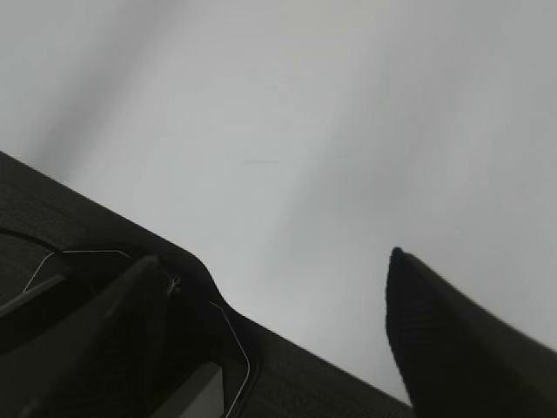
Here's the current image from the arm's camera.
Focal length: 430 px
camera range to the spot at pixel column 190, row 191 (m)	0.385
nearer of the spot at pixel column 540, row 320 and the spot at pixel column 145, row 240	spot at pixel column 540, row 320
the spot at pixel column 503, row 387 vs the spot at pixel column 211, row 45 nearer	spot at pixel column 503, row 387
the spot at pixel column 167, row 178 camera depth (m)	0.387
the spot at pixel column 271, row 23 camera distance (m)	0.412
